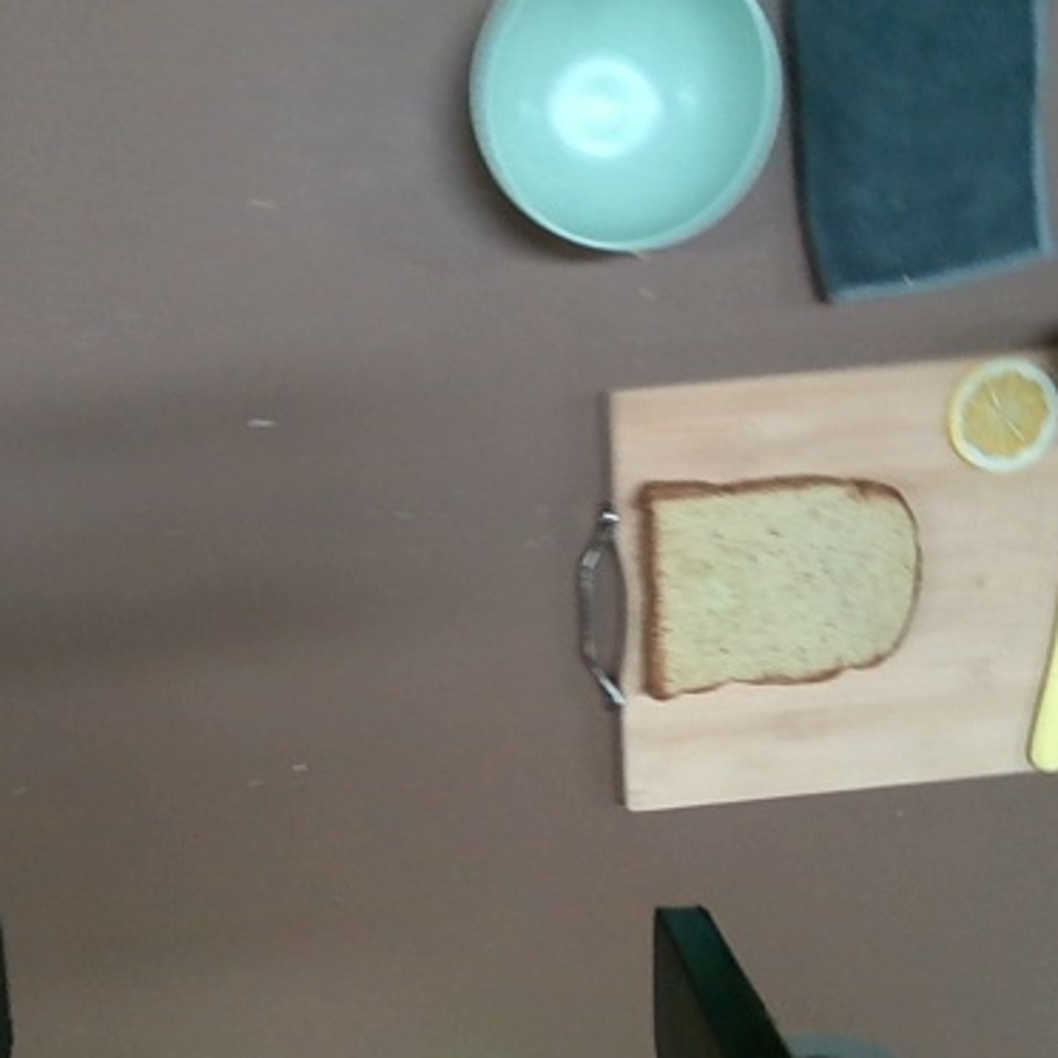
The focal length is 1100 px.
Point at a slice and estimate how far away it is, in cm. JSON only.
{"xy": [783, 578], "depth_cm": 59.1}
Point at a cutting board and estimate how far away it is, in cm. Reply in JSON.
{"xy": [942, 712], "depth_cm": 61.4}
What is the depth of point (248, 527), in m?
0.58
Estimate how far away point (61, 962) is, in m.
0.64
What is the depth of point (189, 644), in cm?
59.3
